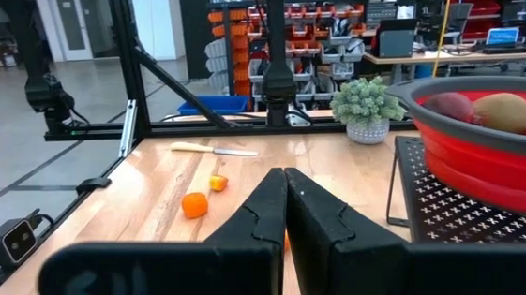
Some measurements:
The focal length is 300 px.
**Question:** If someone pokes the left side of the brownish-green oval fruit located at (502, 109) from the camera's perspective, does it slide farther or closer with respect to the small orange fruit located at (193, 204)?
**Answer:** farther

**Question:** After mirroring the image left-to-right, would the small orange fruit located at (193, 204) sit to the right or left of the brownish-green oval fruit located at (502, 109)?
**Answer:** right

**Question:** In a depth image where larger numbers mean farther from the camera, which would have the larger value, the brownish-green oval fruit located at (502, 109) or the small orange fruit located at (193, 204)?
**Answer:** the small orange fruit

